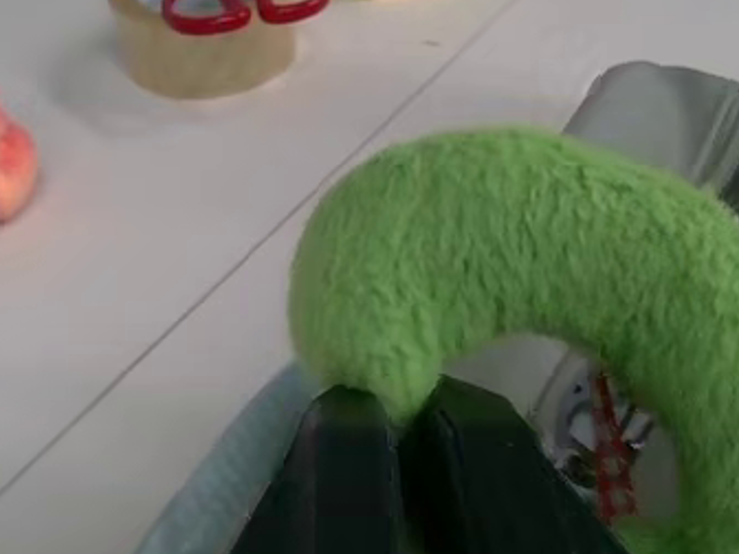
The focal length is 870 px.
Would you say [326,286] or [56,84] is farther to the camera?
[56,84]

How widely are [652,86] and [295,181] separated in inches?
10.01

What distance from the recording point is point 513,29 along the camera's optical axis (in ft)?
1.74

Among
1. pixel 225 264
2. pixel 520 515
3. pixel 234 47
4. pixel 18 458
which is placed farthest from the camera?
pixel 234 47

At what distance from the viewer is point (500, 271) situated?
9.1 centimetres

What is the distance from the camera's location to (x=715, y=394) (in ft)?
0.28

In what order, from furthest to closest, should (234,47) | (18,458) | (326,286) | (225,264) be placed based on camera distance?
(234,47), (225,264), (18,458), (326,286)

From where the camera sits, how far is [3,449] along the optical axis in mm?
307

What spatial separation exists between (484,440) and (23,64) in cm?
50.4

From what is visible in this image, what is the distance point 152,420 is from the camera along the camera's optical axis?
0.32m

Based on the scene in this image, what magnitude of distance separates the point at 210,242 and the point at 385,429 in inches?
12.52

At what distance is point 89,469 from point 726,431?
0.853 ft

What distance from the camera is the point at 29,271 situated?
14.97 inches

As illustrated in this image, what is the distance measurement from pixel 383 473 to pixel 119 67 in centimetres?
48.0

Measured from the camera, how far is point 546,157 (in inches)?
3.63

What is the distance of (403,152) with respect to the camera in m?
0.10

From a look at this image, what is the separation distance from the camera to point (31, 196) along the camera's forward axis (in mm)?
419

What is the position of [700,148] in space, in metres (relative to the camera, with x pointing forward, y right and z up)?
(0.181, 0.067, 0.026)

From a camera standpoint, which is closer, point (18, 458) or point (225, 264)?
point (18, 458)

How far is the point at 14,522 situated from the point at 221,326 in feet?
0.37

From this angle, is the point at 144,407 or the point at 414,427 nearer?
the point at 414,427

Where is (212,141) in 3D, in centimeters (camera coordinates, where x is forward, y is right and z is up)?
(45.2, -8.2, 7.0)

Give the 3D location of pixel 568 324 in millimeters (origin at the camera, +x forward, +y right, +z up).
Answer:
(92, 21, -5)
